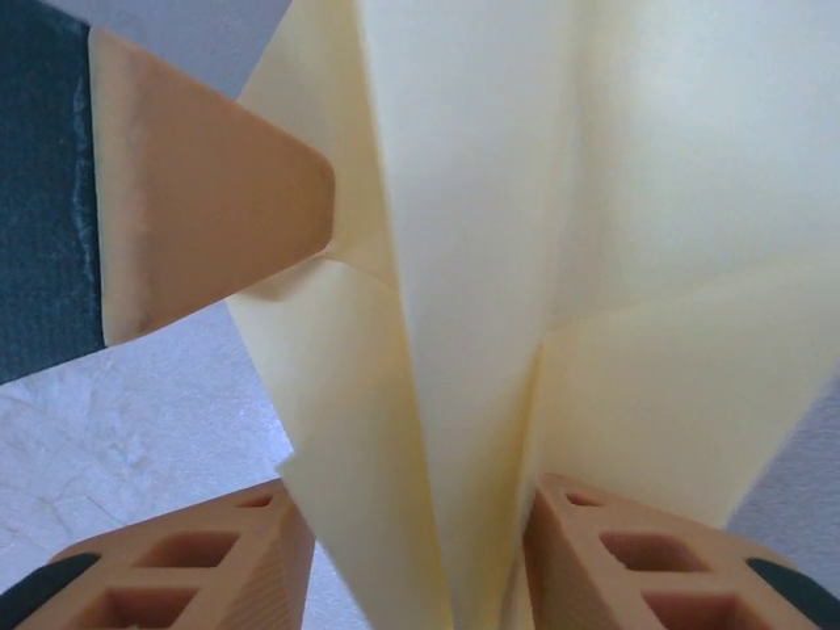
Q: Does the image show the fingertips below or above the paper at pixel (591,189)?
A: Below.
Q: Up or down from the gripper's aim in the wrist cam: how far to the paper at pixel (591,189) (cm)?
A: Up: 5 cm.
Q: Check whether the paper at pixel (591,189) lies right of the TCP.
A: Yep.
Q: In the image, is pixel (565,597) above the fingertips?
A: Nope.
